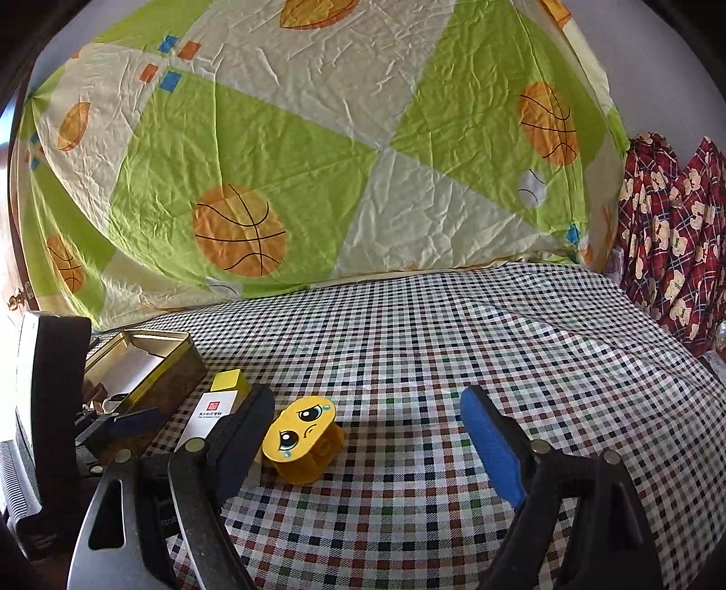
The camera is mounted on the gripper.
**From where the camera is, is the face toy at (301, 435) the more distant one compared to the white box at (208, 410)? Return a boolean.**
False

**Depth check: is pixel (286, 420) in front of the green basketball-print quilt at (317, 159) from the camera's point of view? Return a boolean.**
True

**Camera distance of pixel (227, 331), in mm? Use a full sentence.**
The distance between the lens and pixel (227, 331) is 375 millimetres.

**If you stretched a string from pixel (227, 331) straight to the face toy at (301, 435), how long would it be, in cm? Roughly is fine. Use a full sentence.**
Pixel (227, 331) and the face toy at (301, 435) sit about 27 centimetres from each other.

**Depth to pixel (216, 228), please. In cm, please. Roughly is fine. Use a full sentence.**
In this image, the depth of pixel (216, 228) is roughly 38 centimetres.

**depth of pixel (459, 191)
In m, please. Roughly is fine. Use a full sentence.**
In camera coordinates, pixel (459, 191) has a depth of 0.38 metres.

